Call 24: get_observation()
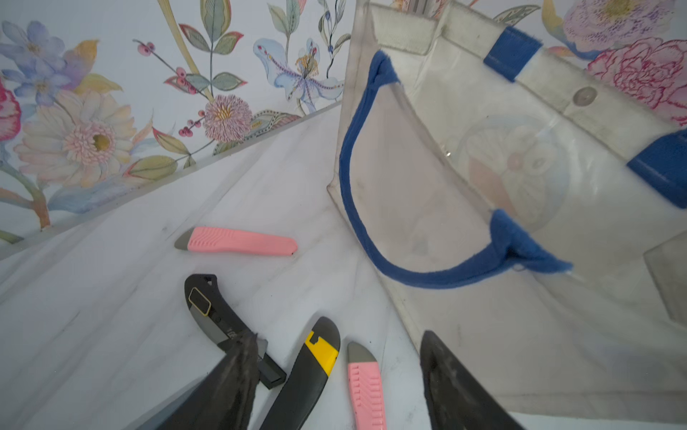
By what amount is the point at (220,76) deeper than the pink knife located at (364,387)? 14.2 cm
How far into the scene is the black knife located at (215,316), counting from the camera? 26.8 cm
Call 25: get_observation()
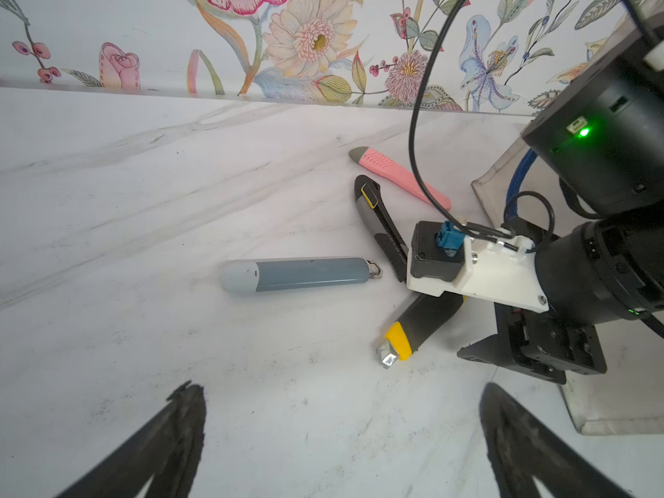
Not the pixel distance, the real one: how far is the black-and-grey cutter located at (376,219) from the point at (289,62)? 28.5 cm
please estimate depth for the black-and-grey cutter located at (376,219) 32.6 cm
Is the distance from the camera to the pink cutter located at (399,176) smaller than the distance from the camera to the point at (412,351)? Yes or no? no
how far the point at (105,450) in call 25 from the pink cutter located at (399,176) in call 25 38.0 cm
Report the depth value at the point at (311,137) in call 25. 40.4 cm
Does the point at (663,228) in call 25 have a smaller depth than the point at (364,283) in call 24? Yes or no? yes
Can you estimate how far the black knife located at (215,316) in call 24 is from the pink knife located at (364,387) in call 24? 17.6 cm
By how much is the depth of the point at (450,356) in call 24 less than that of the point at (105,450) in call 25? 12.0 cm
